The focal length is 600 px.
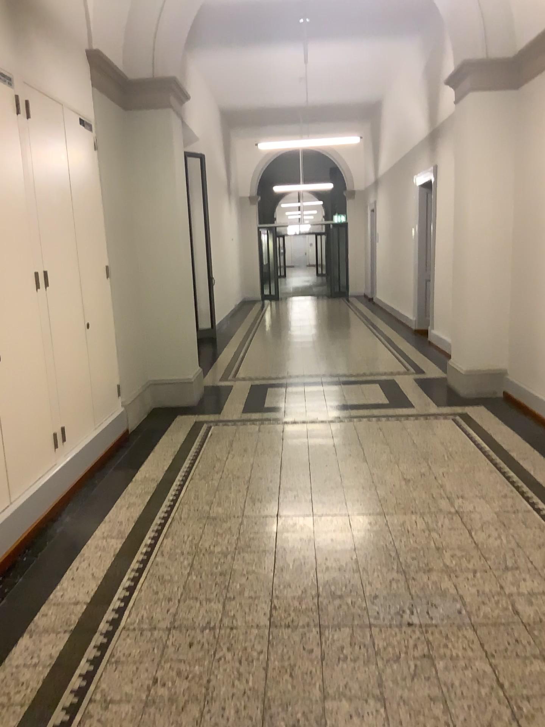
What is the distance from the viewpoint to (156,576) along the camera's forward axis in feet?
9.41

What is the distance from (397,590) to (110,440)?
2886 mm

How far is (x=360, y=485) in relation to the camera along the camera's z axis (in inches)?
153

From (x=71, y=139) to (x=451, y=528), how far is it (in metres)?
3.46

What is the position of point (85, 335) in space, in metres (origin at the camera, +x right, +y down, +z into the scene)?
(-1.34, -0.15, 4.35)

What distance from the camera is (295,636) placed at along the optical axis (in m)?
2.39

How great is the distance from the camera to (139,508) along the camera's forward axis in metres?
3.64

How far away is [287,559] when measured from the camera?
9.80 ft

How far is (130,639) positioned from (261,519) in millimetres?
1163

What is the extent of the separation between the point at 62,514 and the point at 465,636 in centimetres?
237

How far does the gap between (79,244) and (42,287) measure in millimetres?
761

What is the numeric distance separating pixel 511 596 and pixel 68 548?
86.0 inches

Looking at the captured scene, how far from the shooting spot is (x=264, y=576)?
284 cm

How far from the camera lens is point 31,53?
3.50 metres

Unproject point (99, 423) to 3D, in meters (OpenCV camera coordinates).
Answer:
(-1.31, 0.52, 4.61)

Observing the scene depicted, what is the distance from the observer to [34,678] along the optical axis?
220 cm

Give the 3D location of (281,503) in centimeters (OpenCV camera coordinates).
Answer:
(6, 89, 365)

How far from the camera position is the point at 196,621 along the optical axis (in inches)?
98.5
